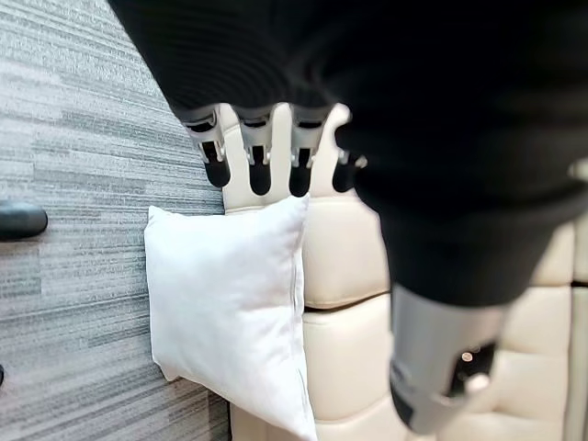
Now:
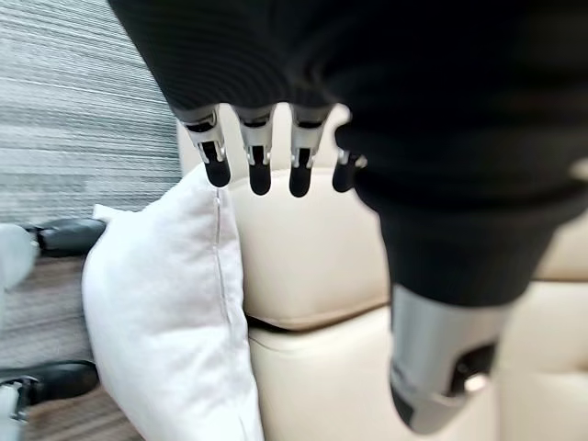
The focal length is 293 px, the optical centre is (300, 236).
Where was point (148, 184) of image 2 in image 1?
[191, 190]
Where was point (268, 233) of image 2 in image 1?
[318, 241]
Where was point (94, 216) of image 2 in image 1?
[148, 215]
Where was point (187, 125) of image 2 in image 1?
on the gripper
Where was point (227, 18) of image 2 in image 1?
on the gripper
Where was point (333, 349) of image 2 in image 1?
[353, 328]
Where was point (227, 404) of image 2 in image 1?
[288, 361]
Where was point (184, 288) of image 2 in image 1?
[267, 276]
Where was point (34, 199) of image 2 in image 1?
[105, 198]
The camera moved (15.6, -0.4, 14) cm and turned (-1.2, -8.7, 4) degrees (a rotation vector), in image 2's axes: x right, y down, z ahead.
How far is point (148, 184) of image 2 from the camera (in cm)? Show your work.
Match in image 1: (191, 190)
Lens distortion: small
Without the rotation = (191, 190) rotated by (1.2, 8.7, -4) degrees = (236, 192)
Shift in x = 236 − 148 = 88 px
Pixels from centre = 236 − 300 = -64 px
Depth = (focal length × move right − pixels from centre × move ahead) ÷ shift = (293 × 15.6 − (-64) × 14) ÷ 88 = (4570.8 − (-896)) ÷ 88 = 5466.8 ÷ 88 = 62.1 cm
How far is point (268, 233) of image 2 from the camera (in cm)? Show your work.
Match in image 1: (318, 241)
Lens distortion: small
Without the rotation = (318, 241) rotated by (1.2, 8.7, -4) degrees = (363, 232)
Shift in x = 363 − 268 = 95 px
Pixels from centre = 363 − 300 = 63 px
Depth = (focal length × move right − pixels from centre × move ahead) ÷ shift = (293 × 15.6 − 63 × 14) ÷ 95 = (4570.8 − 882) ÷ 95 = 3688.8 ÷ 95 = 38.8 cm
